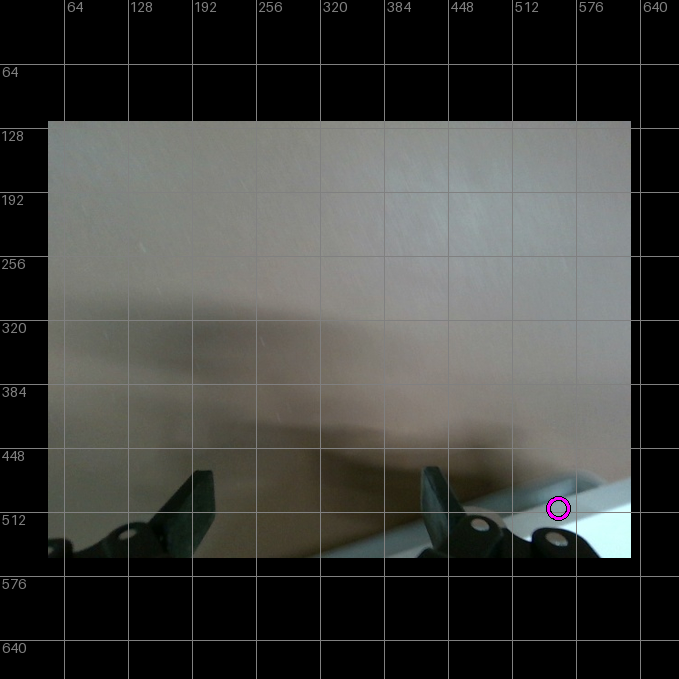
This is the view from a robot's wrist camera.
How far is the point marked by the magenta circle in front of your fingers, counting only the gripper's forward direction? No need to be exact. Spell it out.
twenty-four millimetres
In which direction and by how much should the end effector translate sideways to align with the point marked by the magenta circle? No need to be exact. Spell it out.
one hundred twenty-eight millimetres to the right
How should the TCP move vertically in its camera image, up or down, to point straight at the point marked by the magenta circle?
down
